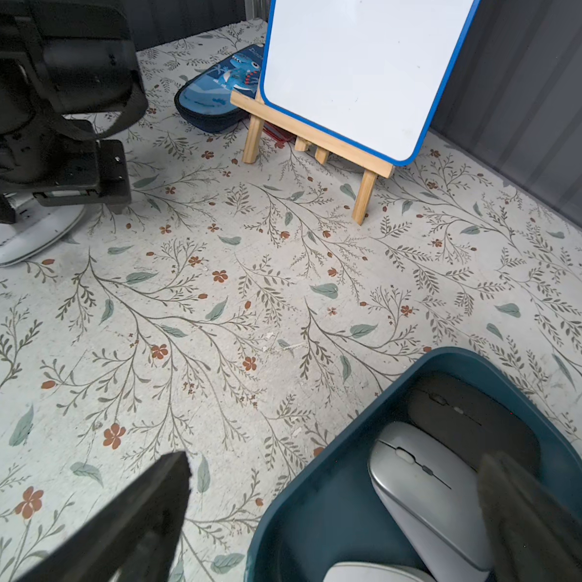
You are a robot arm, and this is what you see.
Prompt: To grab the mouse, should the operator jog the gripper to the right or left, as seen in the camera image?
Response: Right.

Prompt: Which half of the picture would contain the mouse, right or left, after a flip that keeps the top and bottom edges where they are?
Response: Left.

